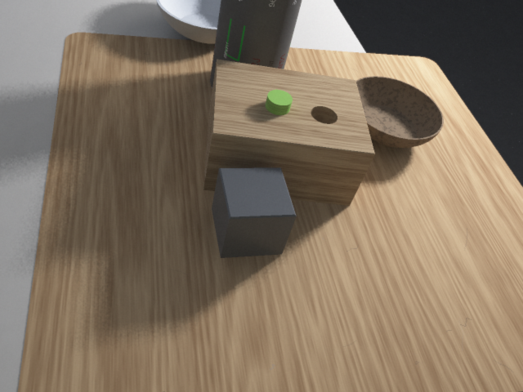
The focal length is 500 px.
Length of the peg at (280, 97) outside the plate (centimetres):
0.9cm
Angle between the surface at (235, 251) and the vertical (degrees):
0°
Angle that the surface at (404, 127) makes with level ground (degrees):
0°
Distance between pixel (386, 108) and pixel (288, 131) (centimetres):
17.6cm
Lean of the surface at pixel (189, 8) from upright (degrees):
54°
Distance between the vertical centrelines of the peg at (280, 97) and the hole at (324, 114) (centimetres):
3.6cm
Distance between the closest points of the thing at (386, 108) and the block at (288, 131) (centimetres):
0.6cm
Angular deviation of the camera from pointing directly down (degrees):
44°
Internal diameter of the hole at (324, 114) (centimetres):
2.1cm
